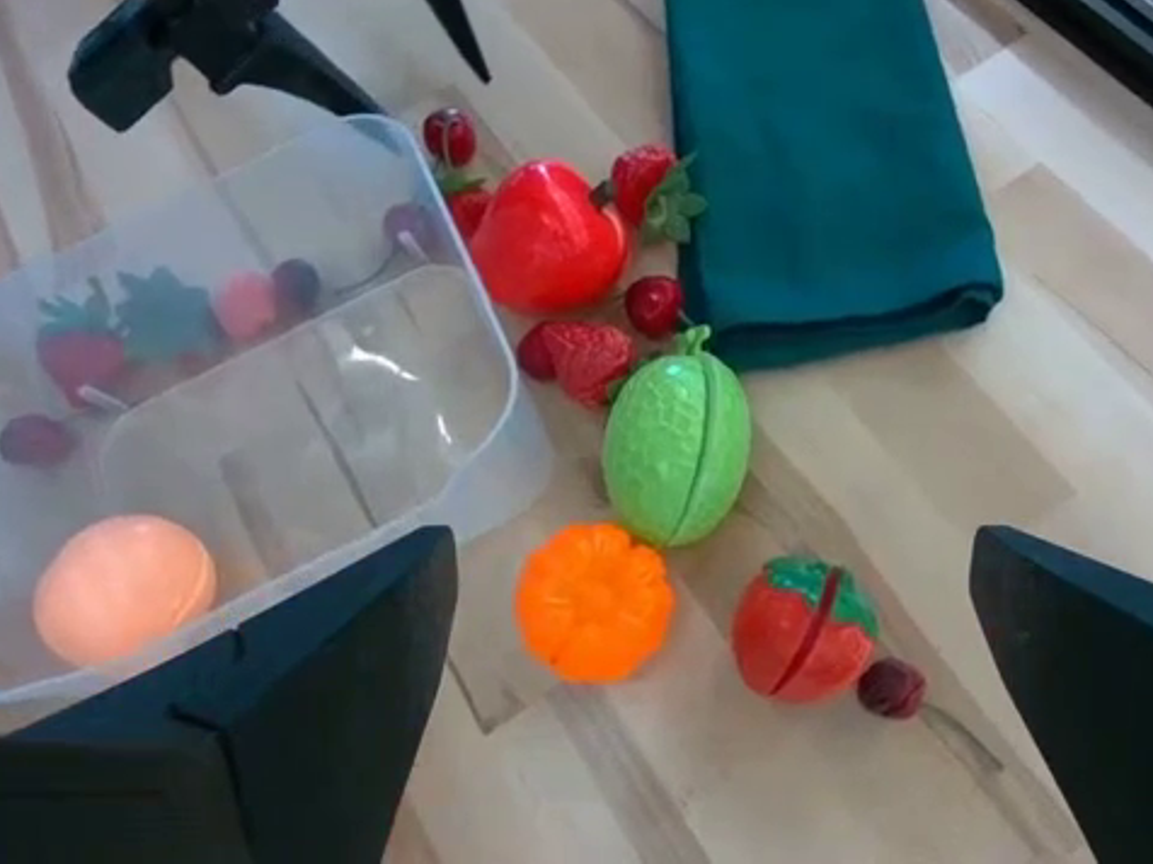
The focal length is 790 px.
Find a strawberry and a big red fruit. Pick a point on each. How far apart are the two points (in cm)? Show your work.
Strawberry: at (587, 347), depth ≈ 29.0 cm
Big red fruit: at (551, 243), depth ≈ 28.8 cm
Gap in the image plane ≈ 4.0 cm
Depth gap = 29.0 - 28.8 = 0.2 cm
Distance = √(gap in the image plane² + depth gap²) = √(4.0² + 0.2²) = 4.0 cm
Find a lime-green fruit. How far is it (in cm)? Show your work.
Location: (679, 424)
Edges: (677, 354), (677, 543)
Size in the image = 543 - 354 = 189 px
Real size ≈ 6.4 cm
Distance = focal length · real size / size in the image = 790 · 6.4 / 189 = 26.8 cm
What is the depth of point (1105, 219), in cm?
31.3
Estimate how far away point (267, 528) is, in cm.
30.8
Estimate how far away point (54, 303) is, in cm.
27.8
